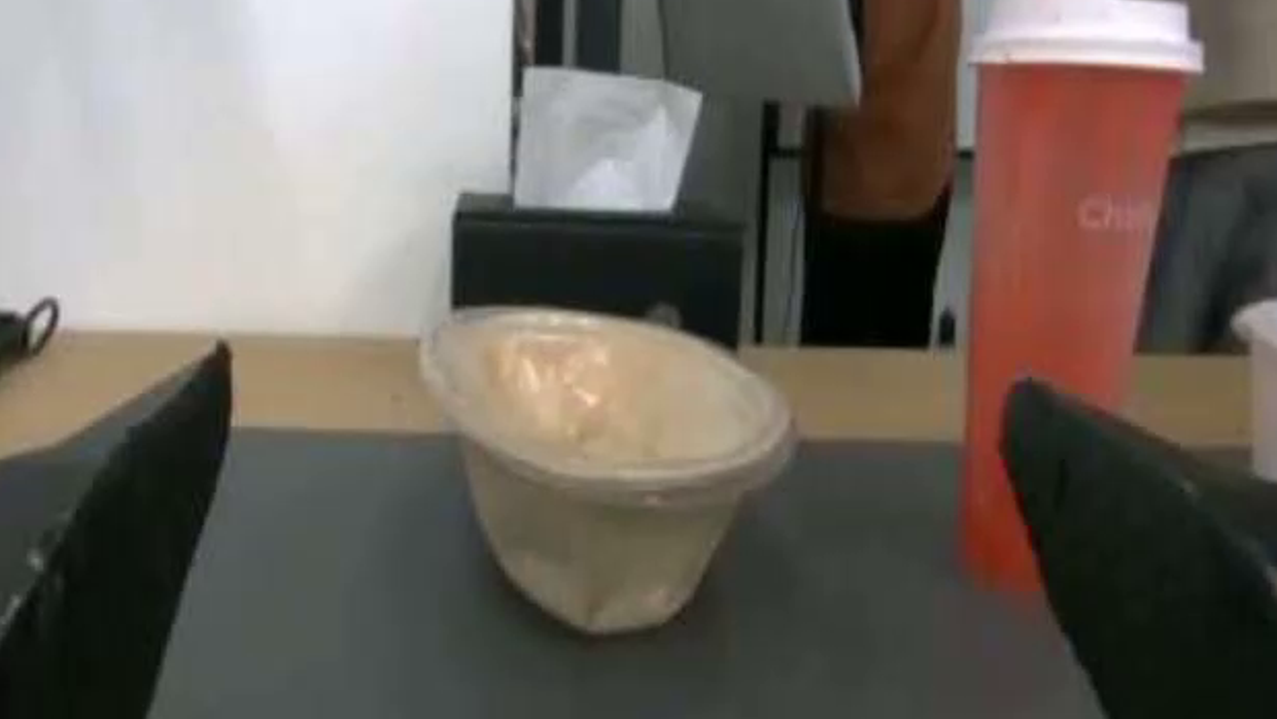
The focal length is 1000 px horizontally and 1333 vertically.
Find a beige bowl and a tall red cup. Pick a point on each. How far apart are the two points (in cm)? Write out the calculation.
Beige bowl: at (610, 485), depth ≈ 33.5 cm
Tall red cup: at (1084, 66), depth ≈ 37.6 cm
Gap in the image plane ≈ 21.8 cm
Depth gap = 37.6 - 33.5 = 4.1 cm
Straight-line distance = √(gap in the image plane² + depth gap²) = √(21.8² + 4.1²) = 22.2 cm
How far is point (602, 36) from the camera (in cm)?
90.5
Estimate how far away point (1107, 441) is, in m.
0.104
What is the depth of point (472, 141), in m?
0.804
